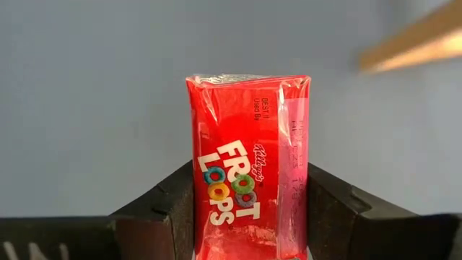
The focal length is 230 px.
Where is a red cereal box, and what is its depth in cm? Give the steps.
Pixel: (249, 107)
Opposite edges: (193, 167), (307, 167)
Size in the image = 307 - 193 = 114 px
True size ≈ 4.0 cm
Depth = focal length × true size / size in the image = 230 × 4.0 / 114 = 8.1 cm
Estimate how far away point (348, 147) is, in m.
0.256
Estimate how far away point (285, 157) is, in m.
0.079
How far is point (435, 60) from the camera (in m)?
0.249
